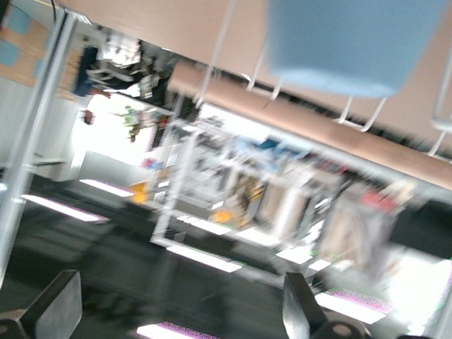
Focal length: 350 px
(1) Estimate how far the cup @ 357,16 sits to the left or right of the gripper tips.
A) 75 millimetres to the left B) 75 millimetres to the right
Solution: B
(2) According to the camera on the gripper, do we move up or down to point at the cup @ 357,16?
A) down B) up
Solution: B
